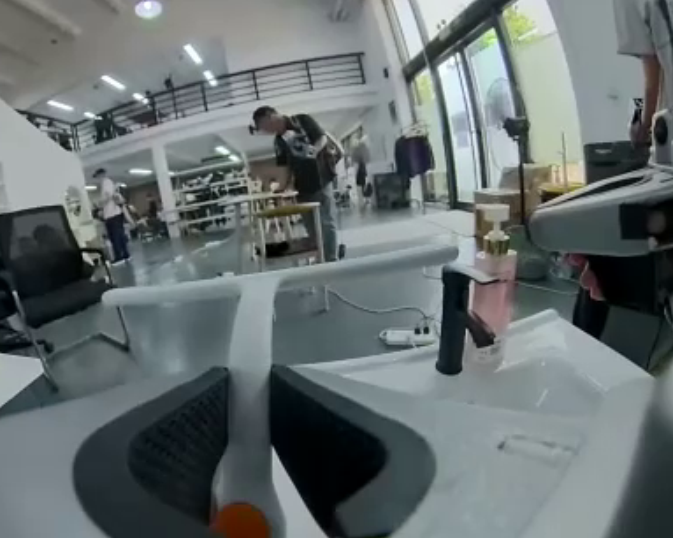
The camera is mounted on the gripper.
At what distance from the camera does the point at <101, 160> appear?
About 423.5 cm
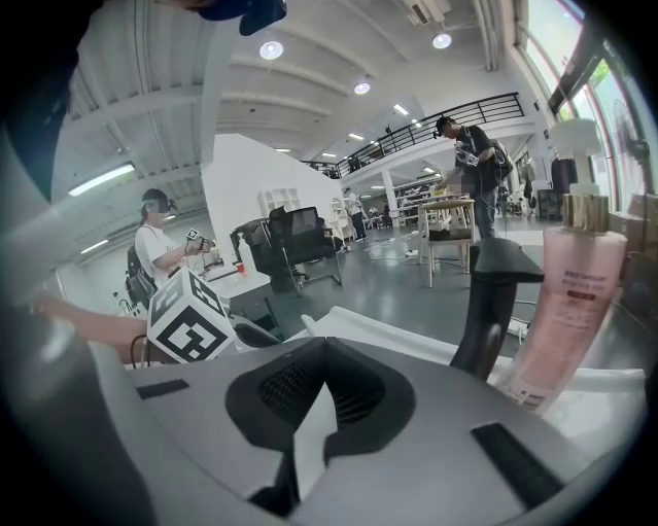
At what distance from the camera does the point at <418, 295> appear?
About 114.7 cm
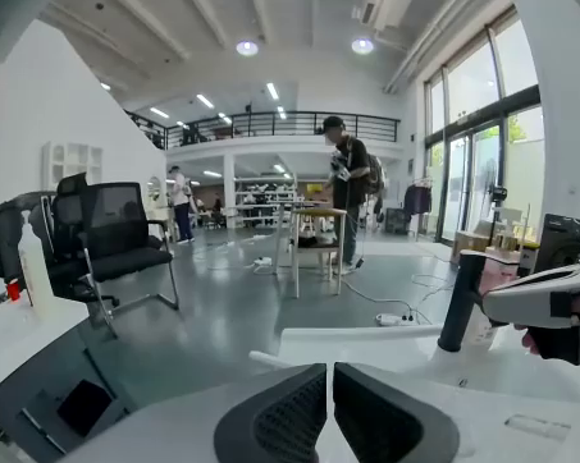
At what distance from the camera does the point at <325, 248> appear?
About 142.0 cm
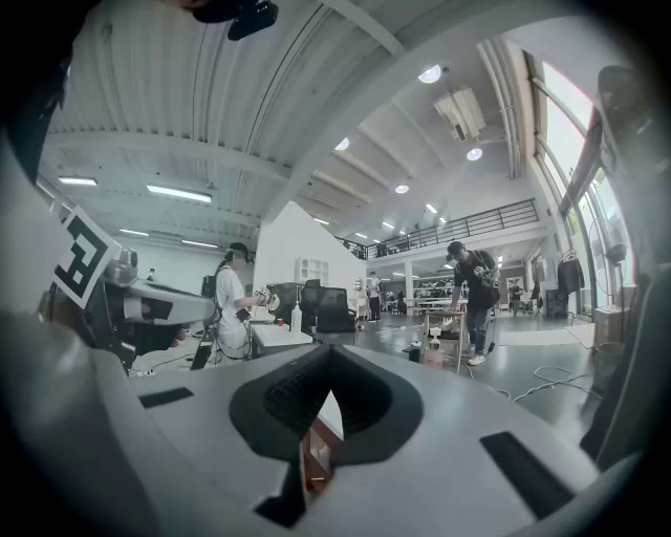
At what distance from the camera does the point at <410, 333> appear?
About 315.0 cm
